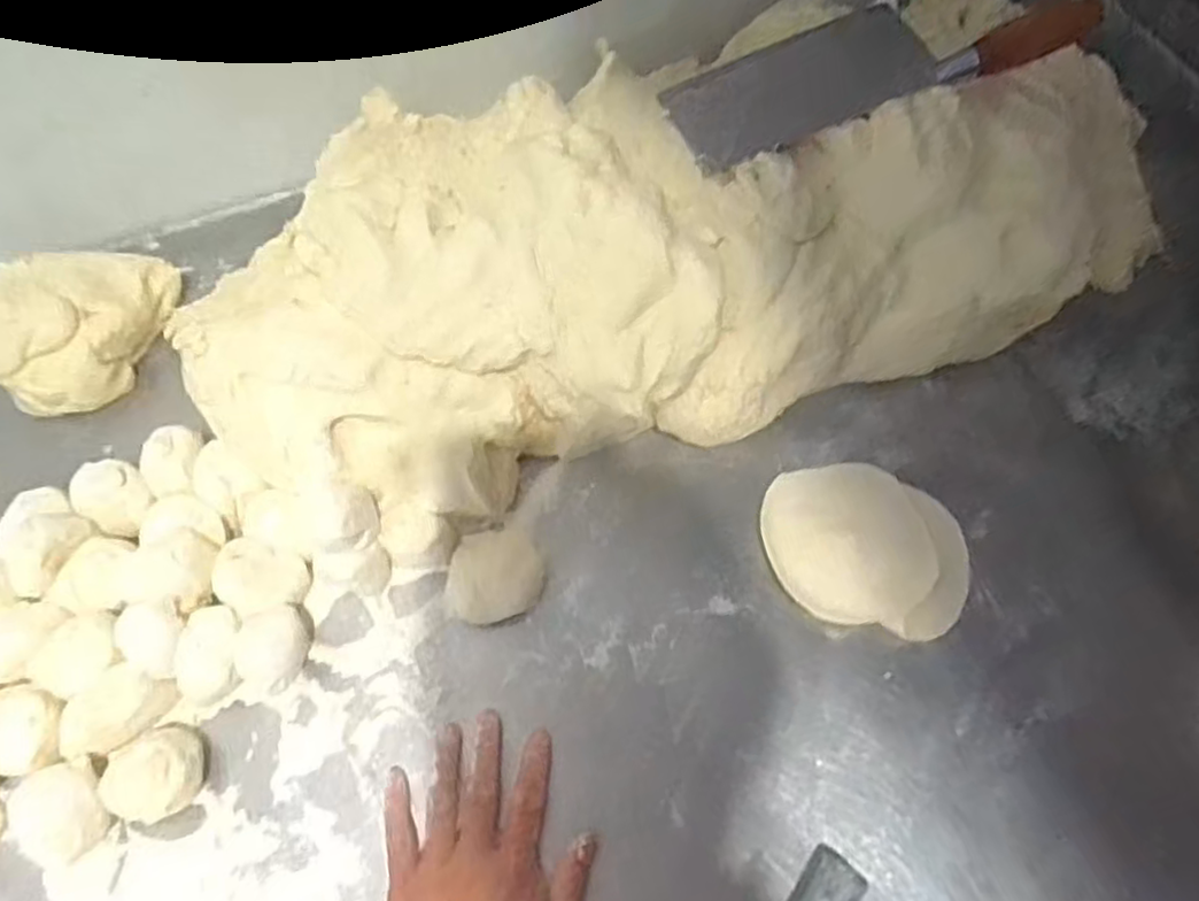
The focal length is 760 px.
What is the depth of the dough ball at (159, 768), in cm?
43.5
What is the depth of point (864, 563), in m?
0.517
